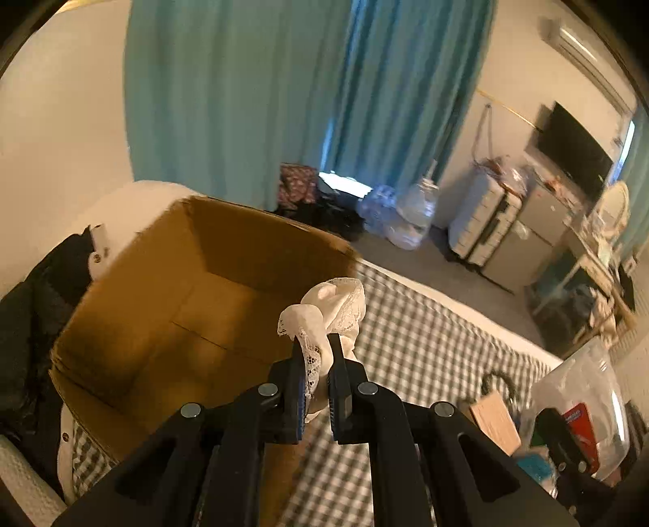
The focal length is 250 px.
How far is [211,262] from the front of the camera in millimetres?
351

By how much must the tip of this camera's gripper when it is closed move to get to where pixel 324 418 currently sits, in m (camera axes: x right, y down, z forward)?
(0.011, 0.138, 0.138)

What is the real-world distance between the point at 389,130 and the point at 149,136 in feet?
5.466

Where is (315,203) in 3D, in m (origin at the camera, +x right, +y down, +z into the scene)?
(-0.001, -0.447, 1.471)

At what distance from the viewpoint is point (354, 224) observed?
152.1 centimetres

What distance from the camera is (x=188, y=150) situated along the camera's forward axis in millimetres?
702

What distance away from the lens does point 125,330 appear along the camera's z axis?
0.747ft

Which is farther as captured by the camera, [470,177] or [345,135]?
[345,135]

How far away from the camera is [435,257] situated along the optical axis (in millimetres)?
1578

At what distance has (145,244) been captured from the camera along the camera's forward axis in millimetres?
239

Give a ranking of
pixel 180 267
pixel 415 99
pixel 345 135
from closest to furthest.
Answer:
pixel 180 267, pixel 415 99, pixel 345 135

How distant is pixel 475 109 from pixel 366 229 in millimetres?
1230

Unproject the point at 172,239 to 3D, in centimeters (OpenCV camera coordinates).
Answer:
(-18.4, -4.8, 28.1)

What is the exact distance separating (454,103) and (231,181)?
1606 mm

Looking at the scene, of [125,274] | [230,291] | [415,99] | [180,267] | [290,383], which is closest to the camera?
[290,383]

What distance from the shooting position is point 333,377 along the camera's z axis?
3.32 inches

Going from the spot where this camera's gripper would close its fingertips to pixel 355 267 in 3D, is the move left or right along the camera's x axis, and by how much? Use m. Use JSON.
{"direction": "right", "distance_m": 0.039}

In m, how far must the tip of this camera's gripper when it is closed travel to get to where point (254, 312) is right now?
0.234

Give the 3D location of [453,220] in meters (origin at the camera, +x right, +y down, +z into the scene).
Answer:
(1.063, -0.438, 1.685)

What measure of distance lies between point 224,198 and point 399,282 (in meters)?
0.889

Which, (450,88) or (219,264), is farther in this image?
(450,88)

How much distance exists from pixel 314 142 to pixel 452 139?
1.034 m

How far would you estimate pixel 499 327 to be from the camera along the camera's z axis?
15.76 inches

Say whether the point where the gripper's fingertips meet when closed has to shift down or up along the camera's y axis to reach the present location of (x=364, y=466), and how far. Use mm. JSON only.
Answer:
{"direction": "down", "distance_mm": 195}

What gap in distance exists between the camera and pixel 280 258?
0.966ft

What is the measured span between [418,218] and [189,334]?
137.3cm

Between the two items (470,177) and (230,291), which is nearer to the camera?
(230,291)
